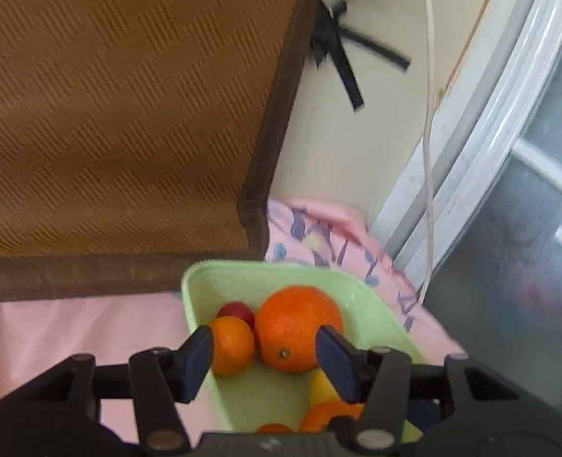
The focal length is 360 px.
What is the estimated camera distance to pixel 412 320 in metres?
0.376

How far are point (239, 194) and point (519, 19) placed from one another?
499 mm

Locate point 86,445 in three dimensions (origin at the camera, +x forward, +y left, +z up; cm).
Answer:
(5.0, 3.7, -4.0)

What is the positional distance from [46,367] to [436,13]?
0.558m

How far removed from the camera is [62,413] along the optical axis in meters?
0.058

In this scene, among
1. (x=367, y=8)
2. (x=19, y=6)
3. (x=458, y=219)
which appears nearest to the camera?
(x=19, y=6)

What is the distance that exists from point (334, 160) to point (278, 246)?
145 mm

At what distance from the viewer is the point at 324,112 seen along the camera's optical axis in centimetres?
39.8

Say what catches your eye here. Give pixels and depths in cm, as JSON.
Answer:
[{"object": "red fruit", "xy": [238, 312], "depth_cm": 25.4}, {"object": "brown woven mat", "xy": [90, 104], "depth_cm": 24.5}, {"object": "pink cloth", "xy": [47, 328], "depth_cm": 20.3}]

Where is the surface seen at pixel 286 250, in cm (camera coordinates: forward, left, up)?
(39.3, -0.6, -2.4)

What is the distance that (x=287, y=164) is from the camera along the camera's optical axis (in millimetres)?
420

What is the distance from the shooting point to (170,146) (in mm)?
303

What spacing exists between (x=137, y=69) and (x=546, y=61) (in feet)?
1.654

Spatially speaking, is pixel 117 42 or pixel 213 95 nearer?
pixel 117 42

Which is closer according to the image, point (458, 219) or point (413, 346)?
point (413, 346)

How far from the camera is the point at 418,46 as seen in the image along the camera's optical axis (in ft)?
1.324

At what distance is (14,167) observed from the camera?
23.6 centimetres

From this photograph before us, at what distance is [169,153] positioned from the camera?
1.006 ft
